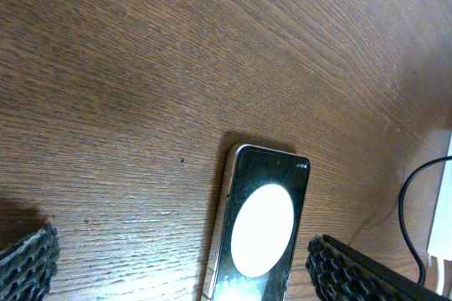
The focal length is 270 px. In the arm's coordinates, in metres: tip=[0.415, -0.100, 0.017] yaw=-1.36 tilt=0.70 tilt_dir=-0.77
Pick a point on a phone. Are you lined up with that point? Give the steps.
Phone: at (266, 171)
Going straight down, the gripper lands at: (144, 221)
Error right in the image ≈ 0.071 m
Error up in the image ≈ 0.017 m
Image right, in the arm's axes = (cos(yaw), sin(yaw)) = (cos(-1.36), sin(-1.36)) = (0.209, -0.978)
Image up, in the arm's axes = (-sin(yaw), cos(yaw)) = (0.978, 0.209)
Move = error right · image right + error up · image up = 0.071 · (0.209, -0.978) + 0.017 · (0.978, 0.209) = (0.031, -0.066) m
Goal = tip + move = (0.415, -0.100) + (0.031, -0.066) = (0.446, -0.166) m
Distance to move = √(0.031² + (-0.066)²) = 0.073 m
Lined up (within 0.02 m)? 0.073 ≥ 0.02, so no
